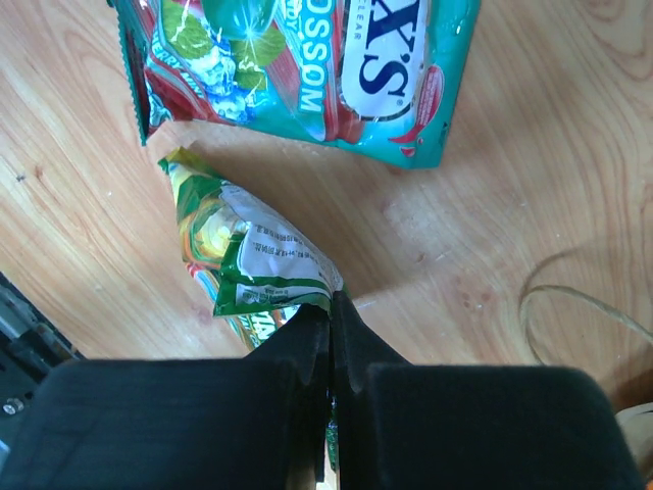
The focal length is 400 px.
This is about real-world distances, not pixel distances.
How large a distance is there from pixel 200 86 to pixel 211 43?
23mm

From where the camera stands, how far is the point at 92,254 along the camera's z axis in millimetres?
260

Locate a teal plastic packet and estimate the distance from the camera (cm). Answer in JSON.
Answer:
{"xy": [307, 71], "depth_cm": 16.2}

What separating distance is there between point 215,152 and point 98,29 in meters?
0.08

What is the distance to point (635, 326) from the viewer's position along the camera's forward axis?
0.618 ft

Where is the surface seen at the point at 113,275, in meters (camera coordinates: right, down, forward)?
(-0.146, 0.018, 0.264)

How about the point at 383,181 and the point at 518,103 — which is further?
the point at 383,181

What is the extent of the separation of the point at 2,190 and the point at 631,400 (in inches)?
16.18

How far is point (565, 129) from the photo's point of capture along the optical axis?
18.2 cm

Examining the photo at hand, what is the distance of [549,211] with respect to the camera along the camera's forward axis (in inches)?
7.86

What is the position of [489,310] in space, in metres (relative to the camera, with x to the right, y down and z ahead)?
(0.090, 0.036, 0.229)

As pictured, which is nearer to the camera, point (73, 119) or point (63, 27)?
point (63, 27)

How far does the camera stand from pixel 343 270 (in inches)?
9.17

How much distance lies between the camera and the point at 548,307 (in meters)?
0.22

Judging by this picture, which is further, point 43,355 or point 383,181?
point 43,355

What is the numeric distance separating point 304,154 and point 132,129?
9.8cm

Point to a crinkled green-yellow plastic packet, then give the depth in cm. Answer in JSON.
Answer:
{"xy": [245, 254], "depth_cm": 11.2}

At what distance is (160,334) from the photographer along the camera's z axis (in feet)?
0.92

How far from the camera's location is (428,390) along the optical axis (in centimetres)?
3.3
